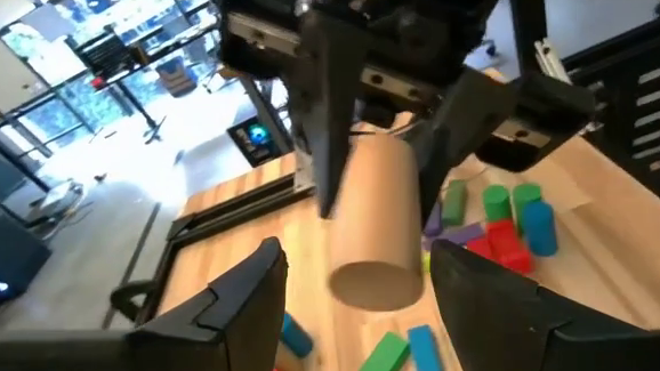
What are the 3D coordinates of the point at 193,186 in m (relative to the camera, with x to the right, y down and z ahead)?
(-1.131, 0.010, 3.049)

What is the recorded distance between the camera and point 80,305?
242.3 centimetres

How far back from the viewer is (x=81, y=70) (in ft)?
12.909

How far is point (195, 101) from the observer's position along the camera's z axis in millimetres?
4718

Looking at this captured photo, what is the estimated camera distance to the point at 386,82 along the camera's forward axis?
18.9cm

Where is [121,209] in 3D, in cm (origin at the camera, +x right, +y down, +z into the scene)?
(-190.6, 21.9, 333.3)

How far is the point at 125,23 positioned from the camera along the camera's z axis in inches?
151.00

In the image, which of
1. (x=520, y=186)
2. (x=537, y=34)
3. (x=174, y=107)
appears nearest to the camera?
(x=520, y=186)

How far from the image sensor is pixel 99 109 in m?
4.243

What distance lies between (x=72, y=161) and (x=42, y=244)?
1436mm

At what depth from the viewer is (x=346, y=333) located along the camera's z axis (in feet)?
1.465

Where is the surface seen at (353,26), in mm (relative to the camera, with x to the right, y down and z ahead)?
(10, -67, 158)

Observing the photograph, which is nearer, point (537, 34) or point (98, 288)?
point (537, 34)

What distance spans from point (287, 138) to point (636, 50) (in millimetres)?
1757

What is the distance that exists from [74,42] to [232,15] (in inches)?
184.20

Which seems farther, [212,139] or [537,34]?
[212,139]

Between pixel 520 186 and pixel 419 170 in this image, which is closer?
pixel 419 170

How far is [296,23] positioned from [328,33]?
0.110ft

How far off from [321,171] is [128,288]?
639 mm

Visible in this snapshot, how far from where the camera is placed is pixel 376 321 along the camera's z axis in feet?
1.456

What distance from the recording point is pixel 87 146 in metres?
4.375

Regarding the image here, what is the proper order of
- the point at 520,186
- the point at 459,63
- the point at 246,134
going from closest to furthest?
the point at 459,63, the point at 520,186, the point at 246,134

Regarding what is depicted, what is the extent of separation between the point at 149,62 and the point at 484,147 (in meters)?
4.527
